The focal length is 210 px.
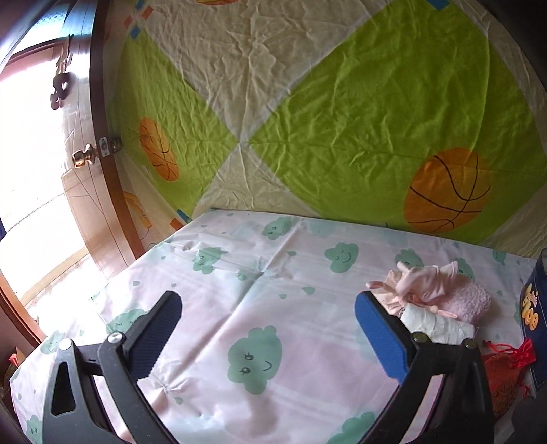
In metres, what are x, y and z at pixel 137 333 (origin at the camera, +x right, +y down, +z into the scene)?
(-0.053, 0.041, 0.067)

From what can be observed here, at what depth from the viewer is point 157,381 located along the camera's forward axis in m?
0.131

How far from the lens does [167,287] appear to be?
9.55 inches

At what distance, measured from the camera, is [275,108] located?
249mm

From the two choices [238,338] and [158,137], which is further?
[158,137]

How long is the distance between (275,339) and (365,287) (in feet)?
0.382

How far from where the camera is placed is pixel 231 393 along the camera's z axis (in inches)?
4.97

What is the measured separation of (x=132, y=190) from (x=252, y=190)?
1.464ft

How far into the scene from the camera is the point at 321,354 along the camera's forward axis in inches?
6.00

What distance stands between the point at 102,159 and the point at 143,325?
567mm

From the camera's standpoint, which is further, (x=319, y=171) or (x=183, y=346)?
(x=319, y=171)

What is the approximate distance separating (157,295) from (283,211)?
248mm

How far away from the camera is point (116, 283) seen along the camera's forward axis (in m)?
0.249

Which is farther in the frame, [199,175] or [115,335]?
[199,175]

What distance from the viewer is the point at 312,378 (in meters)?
0.133

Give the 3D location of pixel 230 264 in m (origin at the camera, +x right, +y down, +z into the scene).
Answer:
(-0.049, 0.041, 0.274)

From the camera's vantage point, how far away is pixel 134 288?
0.242 metres

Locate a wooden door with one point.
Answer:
(85,171)

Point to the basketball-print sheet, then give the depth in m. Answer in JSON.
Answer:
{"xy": [342, 102], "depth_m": 0.209}
